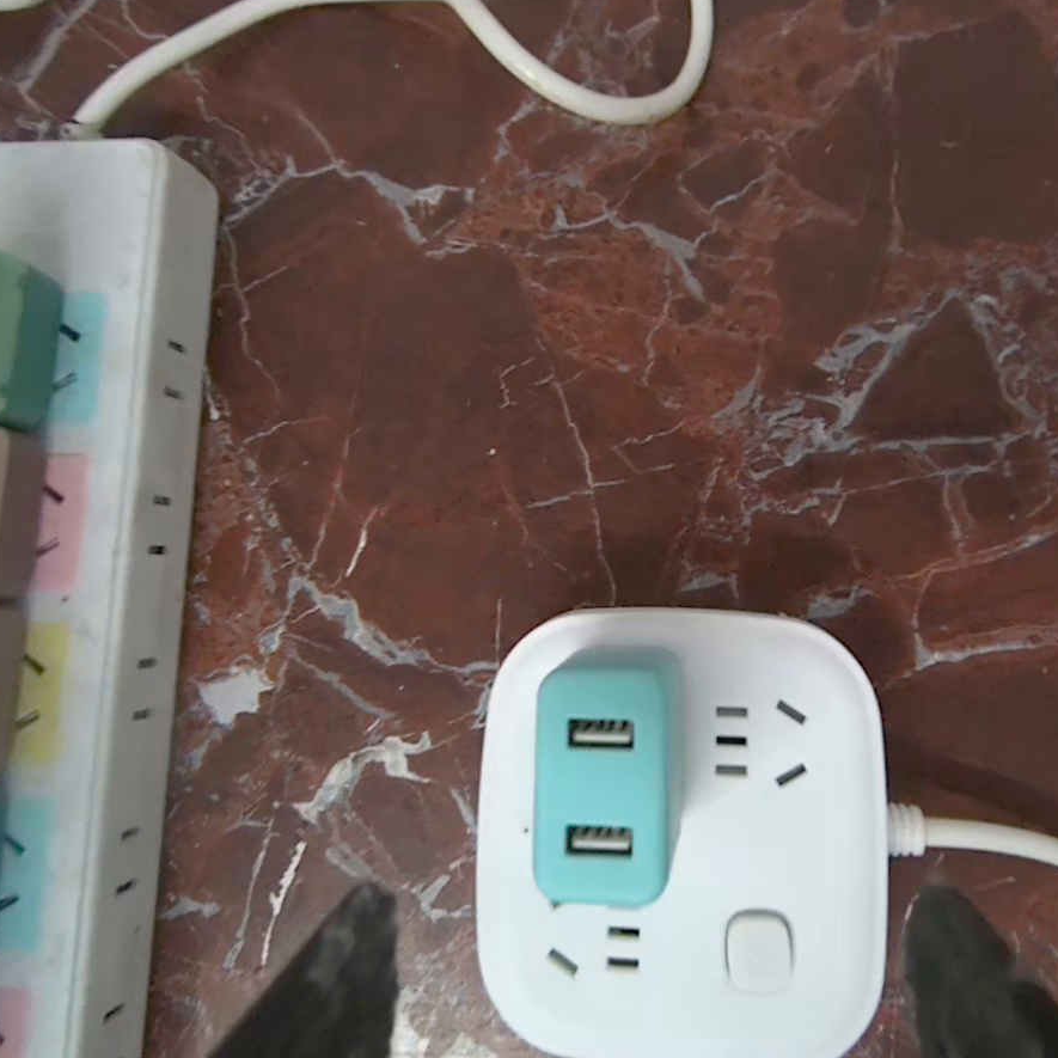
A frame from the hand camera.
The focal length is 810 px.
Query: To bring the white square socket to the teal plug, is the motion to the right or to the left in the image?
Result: left
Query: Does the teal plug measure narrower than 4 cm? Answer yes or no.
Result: Yes.
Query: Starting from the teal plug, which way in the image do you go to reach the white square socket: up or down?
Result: down
